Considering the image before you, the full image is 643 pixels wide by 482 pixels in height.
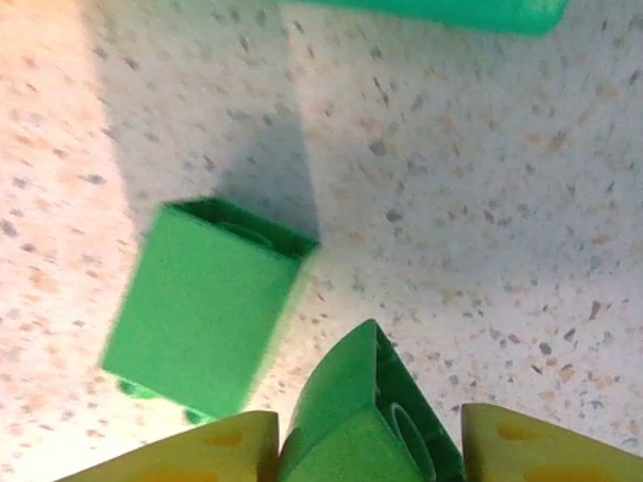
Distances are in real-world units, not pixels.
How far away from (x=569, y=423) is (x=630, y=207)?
2.24 inches

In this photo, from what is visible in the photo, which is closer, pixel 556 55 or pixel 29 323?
pixel 556 55

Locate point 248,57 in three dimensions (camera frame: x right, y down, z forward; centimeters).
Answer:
(-1.8, -4.6, 14.2)

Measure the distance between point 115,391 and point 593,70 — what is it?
14.8cm

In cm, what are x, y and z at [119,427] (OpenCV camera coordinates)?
(-5.5, 5.1, 15.8)

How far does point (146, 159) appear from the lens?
0.487 ft

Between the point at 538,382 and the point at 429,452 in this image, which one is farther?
the point at 538,382

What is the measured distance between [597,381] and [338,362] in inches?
3.20

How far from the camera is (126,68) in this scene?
146 mm

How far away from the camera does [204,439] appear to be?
0.08 m

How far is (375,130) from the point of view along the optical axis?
5.50 inches

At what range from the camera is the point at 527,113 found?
0.441ft

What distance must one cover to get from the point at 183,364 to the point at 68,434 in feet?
0.21

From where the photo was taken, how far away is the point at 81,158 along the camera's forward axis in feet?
0.49

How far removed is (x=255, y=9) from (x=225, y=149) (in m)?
0.04

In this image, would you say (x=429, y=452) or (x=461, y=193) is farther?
(x=461, y=193)

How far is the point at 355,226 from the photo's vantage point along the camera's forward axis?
0.14m

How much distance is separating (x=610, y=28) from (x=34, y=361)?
17.2cm

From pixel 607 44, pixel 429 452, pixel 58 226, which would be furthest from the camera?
pixel 58 226

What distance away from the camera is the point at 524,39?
0.434ft

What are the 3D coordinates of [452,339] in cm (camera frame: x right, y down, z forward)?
(3.3, 2.5, 14.3)

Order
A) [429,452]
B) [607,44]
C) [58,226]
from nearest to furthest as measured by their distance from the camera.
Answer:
[429,452], [607,44], [58,226]

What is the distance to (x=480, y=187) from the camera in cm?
13.8
